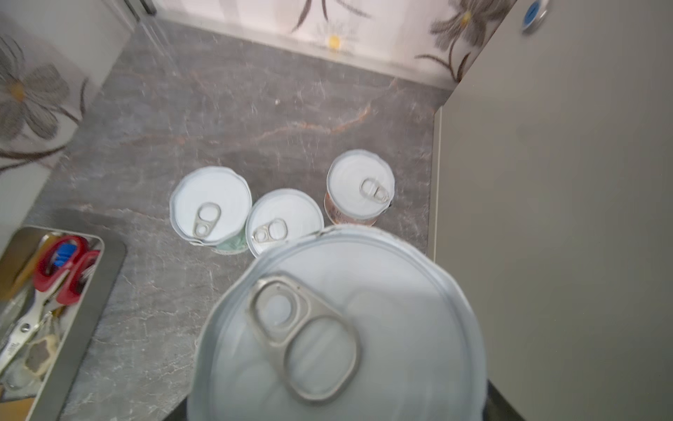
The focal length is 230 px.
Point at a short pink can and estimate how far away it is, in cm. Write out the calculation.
Position in the image: (361, 179)
Opposite edges: (326, 185), (394, 188)
Size in the image = sqrt((394 - 326)^2 + (188 - 185)^2) = 68 px
Physical size ≈ 7.3 cm
Depth = focal length * physical size / size in the image = 230 * 7.3 / 68 = 24.7 cm
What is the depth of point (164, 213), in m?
0.28
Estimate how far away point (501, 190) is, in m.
0.19
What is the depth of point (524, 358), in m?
0.14
